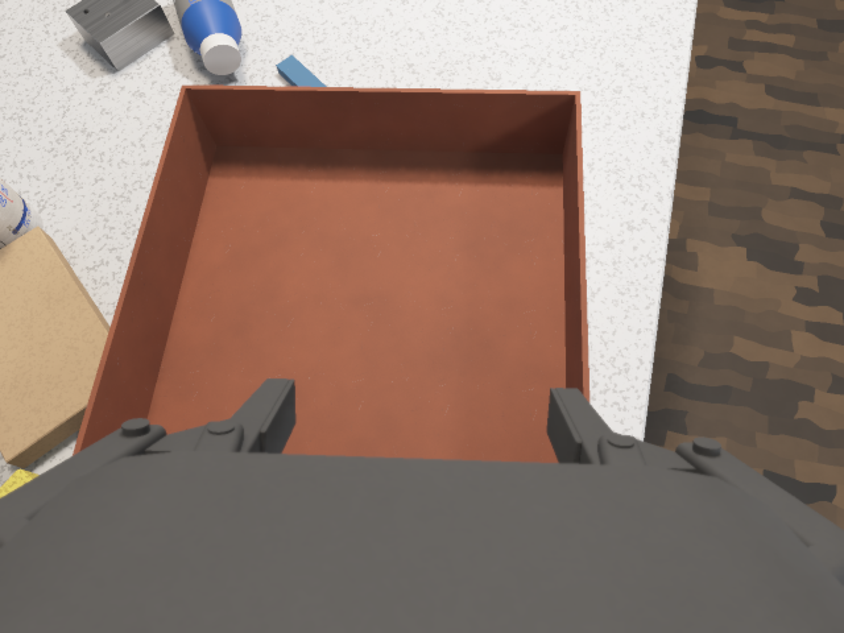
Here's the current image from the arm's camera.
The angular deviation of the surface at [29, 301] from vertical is 90 degrees.
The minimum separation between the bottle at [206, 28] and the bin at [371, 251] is 6.1 cm.
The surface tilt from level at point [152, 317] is 90 degrees.
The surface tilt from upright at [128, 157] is 90 degrees.
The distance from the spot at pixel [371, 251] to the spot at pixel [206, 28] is 23.3 cm.
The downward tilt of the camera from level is 66 degrees.
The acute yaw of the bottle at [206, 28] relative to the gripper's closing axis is 67 degrees.
